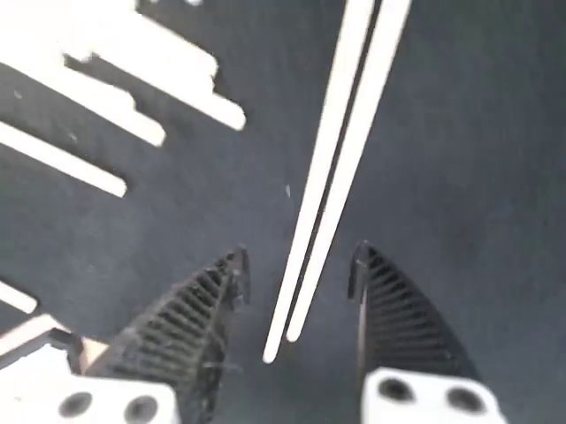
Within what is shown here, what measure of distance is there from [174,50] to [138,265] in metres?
0.088

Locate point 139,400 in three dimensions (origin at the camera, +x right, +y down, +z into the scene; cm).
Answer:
(-2.6, 3.6, 7.5)

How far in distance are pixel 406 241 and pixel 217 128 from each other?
0.088 meters

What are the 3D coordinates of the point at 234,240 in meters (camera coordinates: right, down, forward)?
(-0.018, 0.014, 0.165)

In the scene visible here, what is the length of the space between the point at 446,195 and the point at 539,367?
4.28 inches

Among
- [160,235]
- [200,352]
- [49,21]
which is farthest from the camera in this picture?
[160,235]

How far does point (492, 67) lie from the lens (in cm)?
13.8

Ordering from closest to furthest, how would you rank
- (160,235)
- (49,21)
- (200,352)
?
(200,352) → (49,21) → (160,235)

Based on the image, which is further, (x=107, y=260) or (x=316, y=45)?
(x=107, y=260)

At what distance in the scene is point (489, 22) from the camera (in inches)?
5.21

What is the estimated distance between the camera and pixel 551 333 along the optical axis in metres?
0.185

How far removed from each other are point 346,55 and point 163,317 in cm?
10.1

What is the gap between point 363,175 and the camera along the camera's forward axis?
15.4 cm

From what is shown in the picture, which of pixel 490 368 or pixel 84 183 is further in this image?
pixel 490 368

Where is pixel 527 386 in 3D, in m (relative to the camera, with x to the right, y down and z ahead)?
(0.124, 0.089, 0.199)

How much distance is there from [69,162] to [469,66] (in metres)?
0.147

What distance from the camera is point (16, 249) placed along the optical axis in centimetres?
16.5

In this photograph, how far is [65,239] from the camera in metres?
0.164

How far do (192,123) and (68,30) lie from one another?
49mm

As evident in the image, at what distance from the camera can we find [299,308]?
0.585 ft

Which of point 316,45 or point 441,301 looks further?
point 441,301

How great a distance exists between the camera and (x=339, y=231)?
0.536 ft

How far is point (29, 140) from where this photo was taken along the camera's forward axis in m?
0.147
